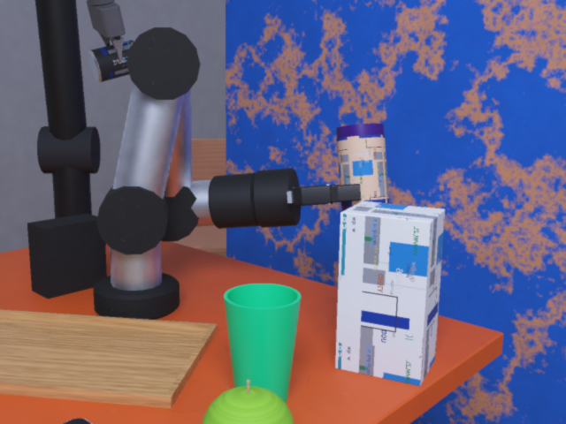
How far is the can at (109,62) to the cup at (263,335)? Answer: Approximately 1068 mm
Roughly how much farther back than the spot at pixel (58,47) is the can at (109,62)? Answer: Approximately 457 mm
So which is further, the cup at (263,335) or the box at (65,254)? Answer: The box
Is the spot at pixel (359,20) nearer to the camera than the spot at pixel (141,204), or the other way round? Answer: The spot at pixel (141,204)
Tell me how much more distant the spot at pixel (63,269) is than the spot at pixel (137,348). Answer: Approximately 170 mm
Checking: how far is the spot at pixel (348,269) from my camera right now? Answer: Approximately 670 mm
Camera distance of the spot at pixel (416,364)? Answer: Approximately 657 mm
